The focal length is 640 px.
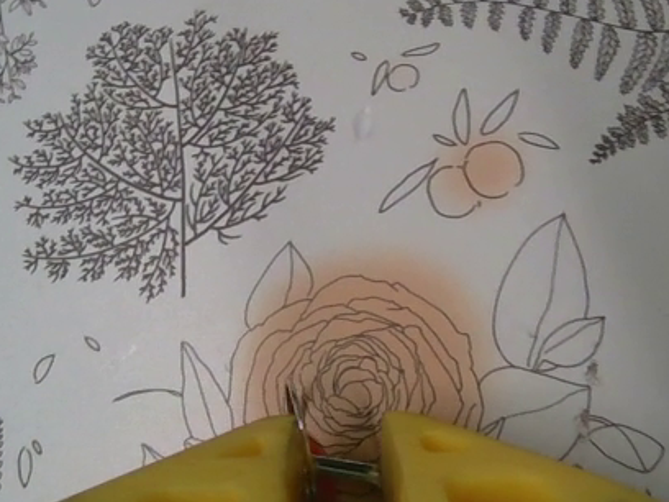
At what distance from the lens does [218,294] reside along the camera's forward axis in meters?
0.112

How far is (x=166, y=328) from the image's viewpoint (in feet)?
0.367

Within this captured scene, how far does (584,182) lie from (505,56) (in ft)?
0.091

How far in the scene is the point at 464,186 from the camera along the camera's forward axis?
0.110m

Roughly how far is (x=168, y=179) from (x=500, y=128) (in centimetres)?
6.2

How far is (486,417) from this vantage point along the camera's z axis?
0.099m

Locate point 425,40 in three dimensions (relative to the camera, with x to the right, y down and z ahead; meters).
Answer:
(0.017, -0.040, 0.119)

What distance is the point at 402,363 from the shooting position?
0.340 ft

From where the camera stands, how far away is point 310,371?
0.347ft

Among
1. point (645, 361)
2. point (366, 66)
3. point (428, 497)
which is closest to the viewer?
point (428, 497)

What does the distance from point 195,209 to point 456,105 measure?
0.167 feet

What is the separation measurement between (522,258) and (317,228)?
0.035 metres

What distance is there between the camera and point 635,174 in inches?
4.14

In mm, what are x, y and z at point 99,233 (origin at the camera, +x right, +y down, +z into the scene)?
(-44, -3, 119)

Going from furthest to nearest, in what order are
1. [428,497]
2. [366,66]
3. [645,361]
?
[366,66] > [645,361] > [428,497]

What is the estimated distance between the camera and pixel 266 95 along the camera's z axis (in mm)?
121

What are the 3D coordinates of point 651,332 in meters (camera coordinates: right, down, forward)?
(0.048, 0.012, 0.098)

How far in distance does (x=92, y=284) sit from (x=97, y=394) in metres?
0.020

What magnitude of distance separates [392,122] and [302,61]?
0.074 feet

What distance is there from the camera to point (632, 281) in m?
0.101

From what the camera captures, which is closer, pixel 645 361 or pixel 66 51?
pixel 645 361

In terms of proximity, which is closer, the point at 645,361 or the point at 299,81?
the point at 645,361
